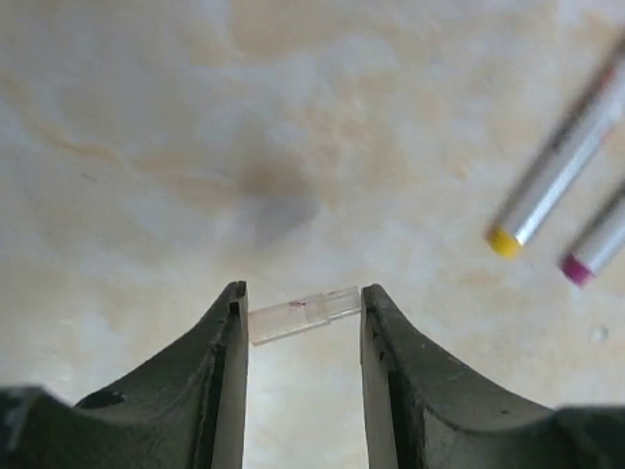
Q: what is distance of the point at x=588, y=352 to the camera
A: 24.2 cm
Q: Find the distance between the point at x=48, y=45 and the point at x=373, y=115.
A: 8.7 cm
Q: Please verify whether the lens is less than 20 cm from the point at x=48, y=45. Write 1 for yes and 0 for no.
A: 1
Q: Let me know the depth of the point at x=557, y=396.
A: 25.2 cm
